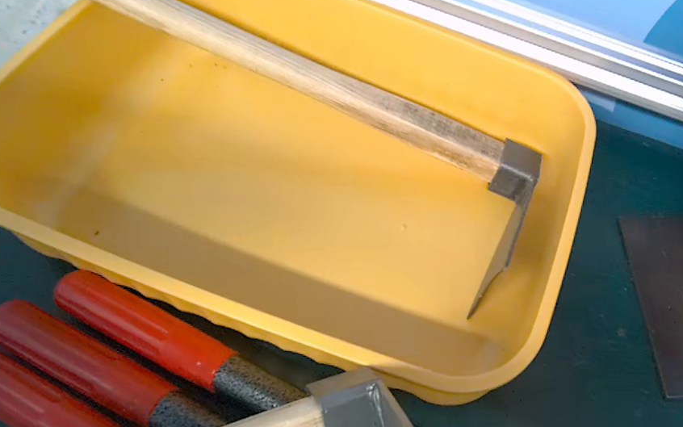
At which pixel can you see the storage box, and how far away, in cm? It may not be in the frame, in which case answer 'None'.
[223, 201], 43.5 cm
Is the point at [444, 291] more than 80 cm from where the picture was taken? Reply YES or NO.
NO.
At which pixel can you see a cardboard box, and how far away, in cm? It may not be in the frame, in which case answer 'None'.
None
